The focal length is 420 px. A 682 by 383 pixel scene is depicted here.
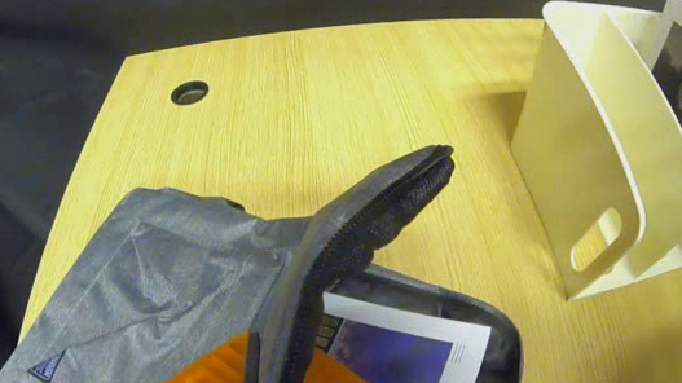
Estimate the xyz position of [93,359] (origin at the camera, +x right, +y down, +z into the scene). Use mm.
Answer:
(-200, 167, 278)

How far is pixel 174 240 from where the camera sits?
364mm

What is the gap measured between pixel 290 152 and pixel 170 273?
218 mm

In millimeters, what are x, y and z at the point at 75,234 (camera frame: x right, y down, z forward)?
(-304, 62, 407)

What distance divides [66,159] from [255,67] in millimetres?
490

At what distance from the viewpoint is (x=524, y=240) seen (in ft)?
1.312

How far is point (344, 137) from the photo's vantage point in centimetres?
49.5

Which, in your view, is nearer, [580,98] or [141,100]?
[580,98]

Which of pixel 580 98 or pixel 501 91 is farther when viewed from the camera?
pixel 501 91

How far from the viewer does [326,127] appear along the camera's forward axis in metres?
0.508

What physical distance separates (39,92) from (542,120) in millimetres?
839

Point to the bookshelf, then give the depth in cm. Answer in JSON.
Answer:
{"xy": [602, 149], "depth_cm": 28.3}

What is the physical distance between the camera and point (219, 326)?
1.006 ft

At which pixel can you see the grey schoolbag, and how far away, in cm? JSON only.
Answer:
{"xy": [141, 304], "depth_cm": 31.7}

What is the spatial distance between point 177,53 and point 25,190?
476 mm

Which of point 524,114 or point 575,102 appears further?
point 524,114

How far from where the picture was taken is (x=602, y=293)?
35.3 cm

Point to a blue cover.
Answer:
(404, 362)

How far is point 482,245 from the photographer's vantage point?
39.8 cm

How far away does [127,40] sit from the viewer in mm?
589
